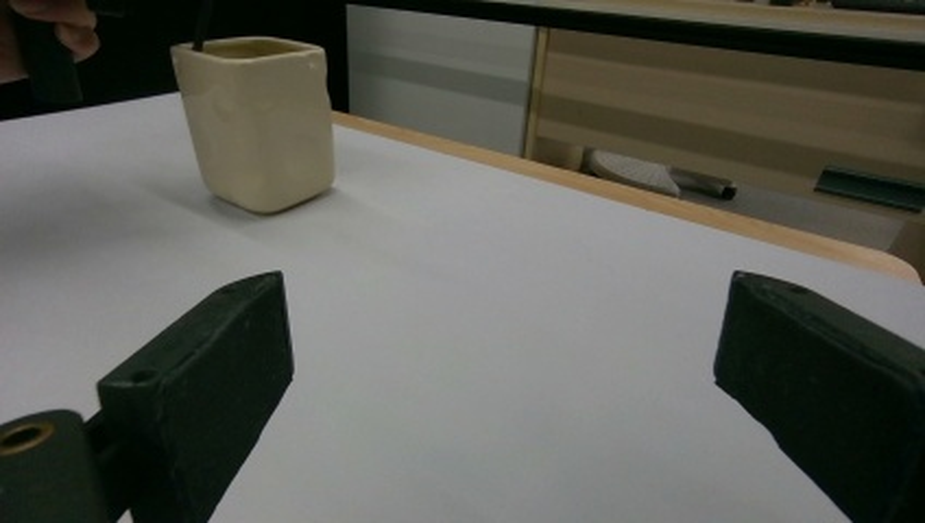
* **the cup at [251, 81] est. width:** 9.6 centimetres
